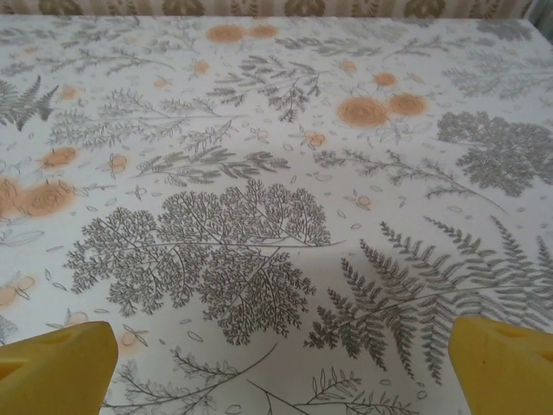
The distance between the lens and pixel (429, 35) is 35.7 centimeters.
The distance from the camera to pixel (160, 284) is 18.7 centimeters.
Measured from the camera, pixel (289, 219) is 21.4 centimeters away.
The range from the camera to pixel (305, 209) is 21.9 centimeters.
